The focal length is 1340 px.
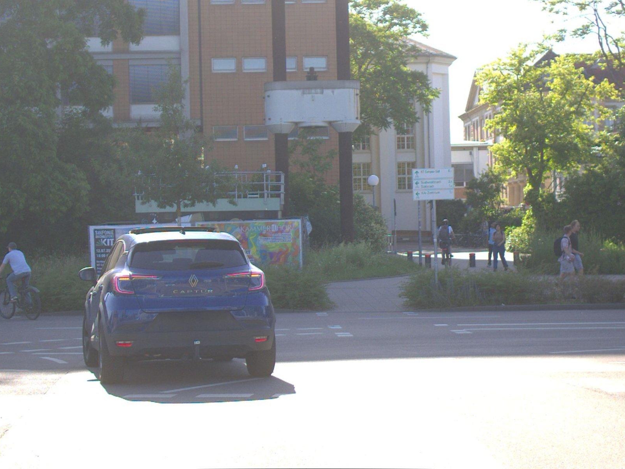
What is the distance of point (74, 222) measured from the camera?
50680 mm

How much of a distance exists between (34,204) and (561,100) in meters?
32.2

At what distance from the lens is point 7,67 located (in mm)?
54682

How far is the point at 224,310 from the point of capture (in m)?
13.0

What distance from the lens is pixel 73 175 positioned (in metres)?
45.5

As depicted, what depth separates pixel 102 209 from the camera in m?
51.2

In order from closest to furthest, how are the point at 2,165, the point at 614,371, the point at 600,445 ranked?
the point at 600,445, the point at 614,371, the point at 2,165

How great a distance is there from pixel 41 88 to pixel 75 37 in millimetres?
2497

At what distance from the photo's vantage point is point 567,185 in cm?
7196

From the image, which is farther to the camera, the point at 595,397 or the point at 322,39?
the point at 322,39

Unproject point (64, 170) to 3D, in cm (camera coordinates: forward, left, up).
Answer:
(4587, 851, 217)

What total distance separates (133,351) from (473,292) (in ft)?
64.6

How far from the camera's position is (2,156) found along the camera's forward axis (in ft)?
145

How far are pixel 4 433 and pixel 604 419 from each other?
179 inches

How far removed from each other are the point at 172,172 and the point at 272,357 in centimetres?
2033

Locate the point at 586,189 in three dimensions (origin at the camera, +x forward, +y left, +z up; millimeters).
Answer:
(63178, -12912, 2118)

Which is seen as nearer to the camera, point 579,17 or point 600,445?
point 600,445

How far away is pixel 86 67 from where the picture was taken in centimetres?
4678

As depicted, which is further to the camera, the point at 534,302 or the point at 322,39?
the point at 322,39

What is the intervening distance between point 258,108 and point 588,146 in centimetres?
1739

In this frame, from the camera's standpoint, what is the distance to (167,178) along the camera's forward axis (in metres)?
33.8

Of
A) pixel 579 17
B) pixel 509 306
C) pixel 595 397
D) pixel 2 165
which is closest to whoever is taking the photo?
pixel 595 397

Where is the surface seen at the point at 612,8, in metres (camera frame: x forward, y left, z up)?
(64.01, -14.34, 10.74)
